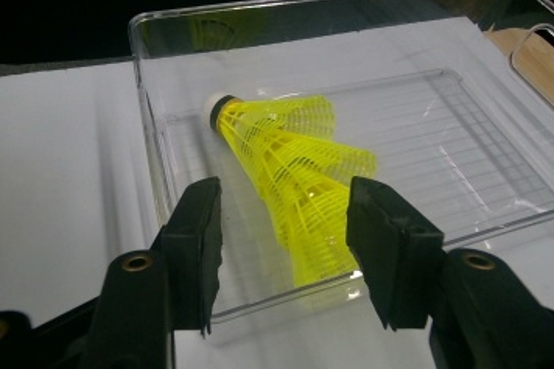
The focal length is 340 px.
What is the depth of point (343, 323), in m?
0.176
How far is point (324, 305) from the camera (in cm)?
18.0
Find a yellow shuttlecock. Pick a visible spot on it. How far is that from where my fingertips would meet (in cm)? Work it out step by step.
Where the fingertips would meet: at (282, 201), depth ≈ 11.2 cm
Yellow shuttlecock: at (293, 175), depth ≈ 16.3 cm
Ahead = object depth - fingertip depth = 16.3 - 11.2 = 5.1 cm
Right of the fingertips ≈ 0.9 cm
Down from the fingertips ≈ -1.0 cm
Distance = sqrt(ahead^2 + right^2 + down^2) = sqrt(5.1^2 + 0.9^2 + (-1.0)^2) = 5.3 cm
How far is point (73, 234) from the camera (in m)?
0.189
